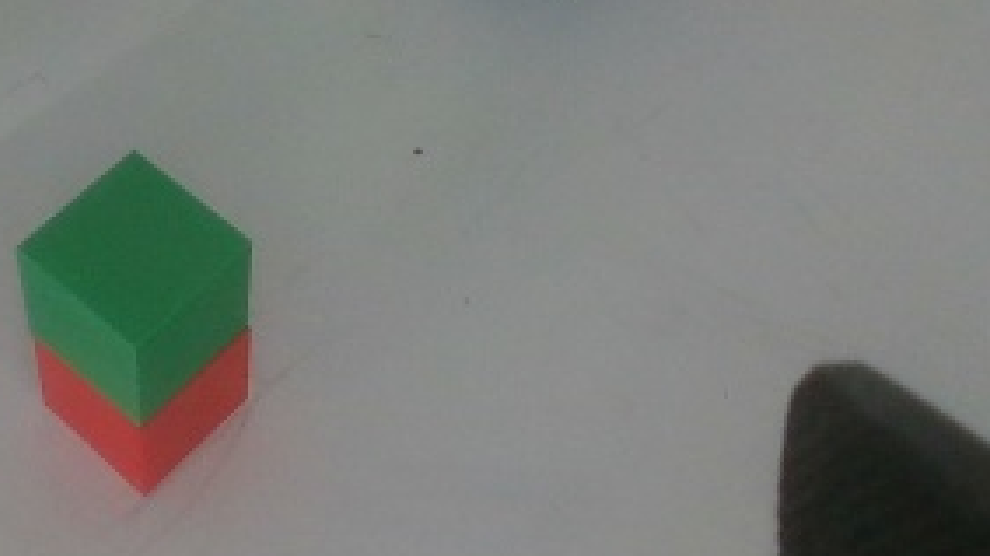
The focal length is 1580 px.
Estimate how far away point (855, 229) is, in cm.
60.0
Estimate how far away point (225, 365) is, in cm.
51.4
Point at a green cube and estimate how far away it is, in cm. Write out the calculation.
Pixel: (134, 264)
Edges: (57, 213), (214, 353)
Size in pixels = √((214 − 57)² + (353 − 213)²) = 210 px
Physical size ≈ 6.7 cm
Distance = focal length × physical size ÷ size in pixels = 1580 × 6.7 ÷ 210 = 50.4 cm
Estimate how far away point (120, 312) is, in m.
0.454
